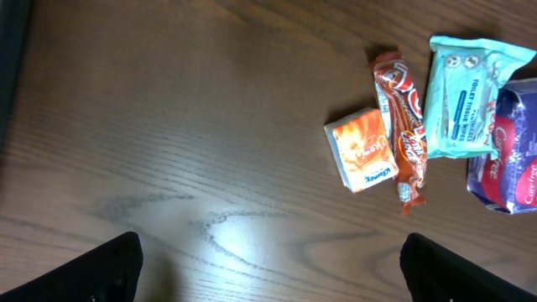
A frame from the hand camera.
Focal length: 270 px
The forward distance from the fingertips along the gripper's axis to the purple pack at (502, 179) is 15.8 centimetres.
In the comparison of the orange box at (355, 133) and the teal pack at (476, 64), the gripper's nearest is the orange box.
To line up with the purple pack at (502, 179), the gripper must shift right.
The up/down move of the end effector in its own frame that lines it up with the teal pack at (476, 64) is 3.5 centimetres up.
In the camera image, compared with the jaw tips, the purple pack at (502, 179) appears higher.
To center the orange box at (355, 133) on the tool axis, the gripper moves 8.1 centimetres to the right and 2.7 centimetres down.
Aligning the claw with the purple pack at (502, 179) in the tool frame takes 23.0 centimetres to the right and 7.0 centimetres down.
